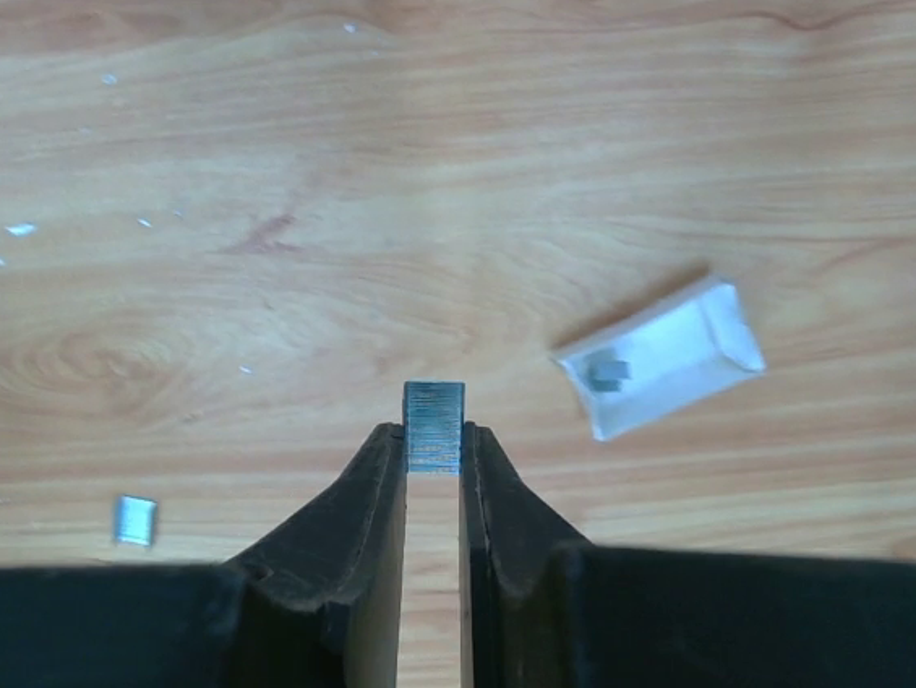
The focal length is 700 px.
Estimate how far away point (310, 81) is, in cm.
19.3
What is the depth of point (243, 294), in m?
0.216
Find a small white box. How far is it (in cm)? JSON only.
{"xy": [672, 354], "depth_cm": 20.6}
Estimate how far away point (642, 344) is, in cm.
20.6
